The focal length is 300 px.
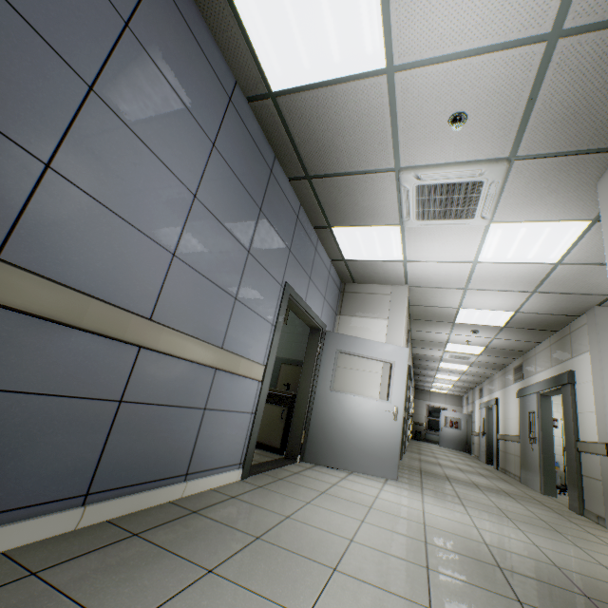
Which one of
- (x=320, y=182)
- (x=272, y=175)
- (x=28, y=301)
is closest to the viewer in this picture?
(x=28, y=301)

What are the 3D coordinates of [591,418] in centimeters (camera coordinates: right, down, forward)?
(470, 187, 497)

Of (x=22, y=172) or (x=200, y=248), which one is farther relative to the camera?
(x=200, y=248)

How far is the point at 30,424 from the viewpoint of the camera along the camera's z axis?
1385mm

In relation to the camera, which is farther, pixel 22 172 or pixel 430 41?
pixel 430 41

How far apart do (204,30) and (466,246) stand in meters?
3.77

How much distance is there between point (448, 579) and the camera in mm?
1878

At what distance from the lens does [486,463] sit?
38.7 ft

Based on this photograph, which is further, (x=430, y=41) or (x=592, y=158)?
(x=592, y=158)

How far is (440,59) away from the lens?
7.08 feet

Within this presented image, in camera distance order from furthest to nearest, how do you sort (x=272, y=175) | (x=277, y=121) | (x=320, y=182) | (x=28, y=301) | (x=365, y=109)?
(x=320, y=182) → (x=272, y=175) → (x=277, y=121) → (x=365, y=109) → (x=28, y=301)

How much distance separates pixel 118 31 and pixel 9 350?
171 cm

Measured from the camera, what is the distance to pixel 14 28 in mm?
1238

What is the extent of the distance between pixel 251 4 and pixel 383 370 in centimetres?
491

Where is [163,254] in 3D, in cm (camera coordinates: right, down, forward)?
(-93, -33, 201)

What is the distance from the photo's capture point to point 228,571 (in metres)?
1.49

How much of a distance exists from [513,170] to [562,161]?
363 millimetres

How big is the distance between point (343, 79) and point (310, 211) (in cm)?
181

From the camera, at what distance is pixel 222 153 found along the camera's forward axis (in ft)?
8.17

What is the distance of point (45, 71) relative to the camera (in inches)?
52.9

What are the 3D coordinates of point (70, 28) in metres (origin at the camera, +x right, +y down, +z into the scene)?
(-1.09, -1.29, 1.42)

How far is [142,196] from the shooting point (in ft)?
6.01

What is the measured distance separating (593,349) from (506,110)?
15.4 ft
